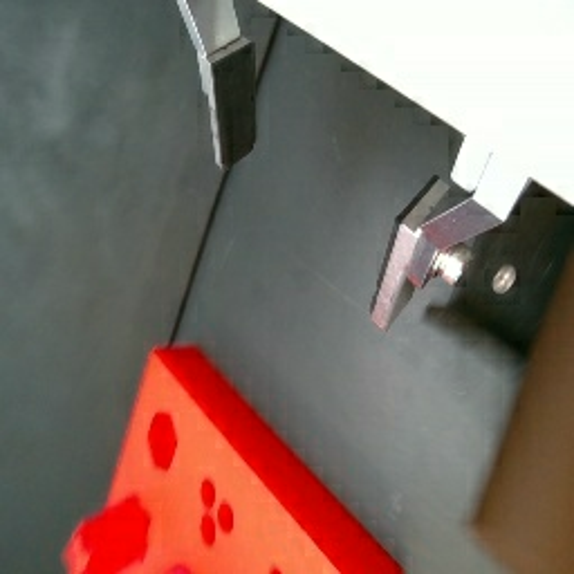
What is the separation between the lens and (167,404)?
0.29m

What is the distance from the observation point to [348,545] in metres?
0.23

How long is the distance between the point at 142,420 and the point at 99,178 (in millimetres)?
163

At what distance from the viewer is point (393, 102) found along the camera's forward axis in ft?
0.83

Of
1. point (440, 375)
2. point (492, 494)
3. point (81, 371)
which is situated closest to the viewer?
point (492, 494)

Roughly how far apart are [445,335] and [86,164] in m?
0.30

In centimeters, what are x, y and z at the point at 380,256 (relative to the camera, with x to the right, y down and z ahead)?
(7.2, -1.8, 25.3)

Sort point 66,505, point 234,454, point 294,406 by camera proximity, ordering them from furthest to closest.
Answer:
point 66,505
point 294,406
point 234,454

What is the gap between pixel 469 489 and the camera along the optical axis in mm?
217

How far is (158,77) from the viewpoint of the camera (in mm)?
292

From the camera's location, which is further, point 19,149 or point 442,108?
point 19,149

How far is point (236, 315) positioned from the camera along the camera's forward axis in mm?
320

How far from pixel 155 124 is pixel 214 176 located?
0.193 ft

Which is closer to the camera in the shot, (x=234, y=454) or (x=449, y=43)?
(x=449, y=43)

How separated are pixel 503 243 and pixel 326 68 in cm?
16.6

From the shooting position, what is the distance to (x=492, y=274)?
21.0cm

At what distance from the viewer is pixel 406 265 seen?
10.8cm

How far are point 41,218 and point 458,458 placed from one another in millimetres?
353

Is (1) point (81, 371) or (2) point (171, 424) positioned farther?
(1) point (81, 371)

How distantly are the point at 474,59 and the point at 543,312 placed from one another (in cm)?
17.6

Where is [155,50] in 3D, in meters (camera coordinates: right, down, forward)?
(-0.103, -0.148, 0.287)

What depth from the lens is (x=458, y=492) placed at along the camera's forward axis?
22.0 centimetres

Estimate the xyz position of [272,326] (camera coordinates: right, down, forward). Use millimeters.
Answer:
(-7, 23, 299)
